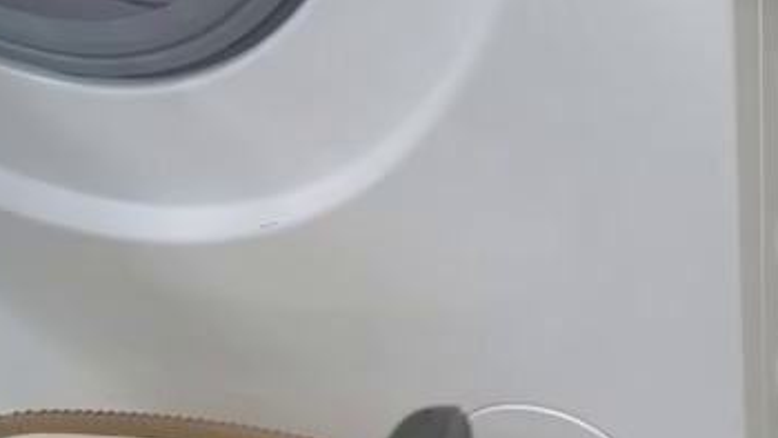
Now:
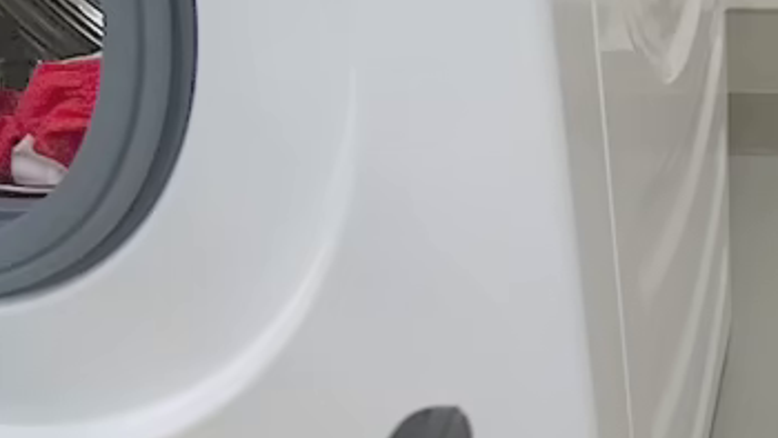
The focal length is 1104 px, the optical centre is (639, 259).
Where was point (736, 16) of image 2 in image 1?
out of view
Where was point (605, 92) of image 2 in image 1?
out of view
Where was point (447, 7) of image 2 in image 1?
out of view
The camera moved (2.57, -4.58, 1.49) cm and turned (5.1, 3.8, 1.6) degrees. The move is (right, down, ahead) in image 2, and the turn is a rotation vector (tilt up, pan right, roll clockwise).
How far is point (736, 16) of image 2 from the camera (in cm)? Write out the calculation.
Same point in image 1: out of view, so can't triangulate
Estimated depth ≈ 117.8 cm
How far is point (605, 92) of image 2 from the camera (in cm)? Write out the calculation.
Same point in image 1: out of view, so can't triangulate
Estimated depth ≈ 36.8 cm
